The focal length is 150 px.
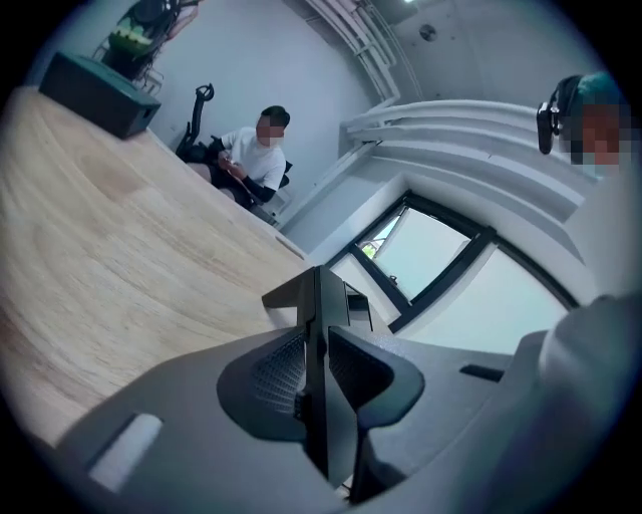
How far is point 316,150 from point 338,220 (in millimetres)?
1201

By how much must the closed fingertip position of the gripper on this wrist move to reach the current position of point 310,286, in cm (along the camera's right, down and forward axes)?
(-1.6, -2.5, 2.4)

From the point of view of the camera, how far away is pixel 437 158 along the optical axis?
973 mm

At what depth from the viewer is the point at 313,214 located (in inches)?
74.85

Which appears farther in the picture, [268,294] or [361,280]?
[361,280]

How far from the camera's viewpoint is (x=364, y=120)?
4.321 ft

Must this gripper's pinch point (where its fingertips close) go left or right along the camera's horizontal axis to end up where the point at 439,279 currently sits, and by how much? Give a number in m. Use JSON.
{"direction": "right", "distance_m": 0.802}

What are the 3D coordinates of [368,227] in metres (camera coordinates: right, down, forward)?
(0.509, -0.287, 1.513)

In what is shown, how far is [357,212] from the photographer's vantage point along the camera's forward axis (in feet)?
4.527

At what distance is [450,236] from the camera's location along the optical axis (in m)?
1.070

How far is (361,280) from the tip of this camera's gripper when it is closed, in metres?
1.316

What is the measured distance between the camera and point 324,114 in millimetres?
1597

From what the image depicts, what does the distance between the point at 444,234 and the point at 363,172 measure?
3.804ft

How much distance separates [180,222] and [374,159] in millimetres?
2149

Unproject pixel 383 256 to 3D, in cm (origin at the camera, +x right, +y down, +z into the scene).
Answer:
(69.6, 1.6, 156.7)

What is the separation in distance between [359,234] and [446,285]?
0.938 metres

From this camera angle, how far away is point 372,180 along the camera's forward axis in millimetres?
1474

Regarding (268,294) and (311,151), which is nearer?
(268,294)

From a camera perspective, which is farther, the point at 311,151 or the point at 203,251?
the point at 311,151

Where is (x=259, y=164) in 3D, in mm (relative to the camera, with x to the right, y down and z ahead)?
(-421, -639, 931)

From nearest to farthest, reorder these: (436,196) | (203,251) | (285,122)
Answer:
(203,251) < (285,122) < (436,196)

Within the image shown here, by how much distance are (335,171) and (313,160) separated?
0.495m

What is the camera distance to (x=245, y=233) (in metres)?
0.268

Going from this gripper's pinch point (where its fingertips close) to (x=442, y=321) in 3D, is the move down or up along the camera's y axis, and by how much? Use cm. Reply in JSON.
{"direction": "down", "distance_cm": 38.7}

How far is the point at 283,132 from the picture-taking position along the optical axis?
0.800m

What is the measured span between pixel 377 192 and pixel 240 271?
1448 mm

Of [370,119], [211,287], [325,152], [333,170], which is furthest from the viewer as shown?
[325,152]
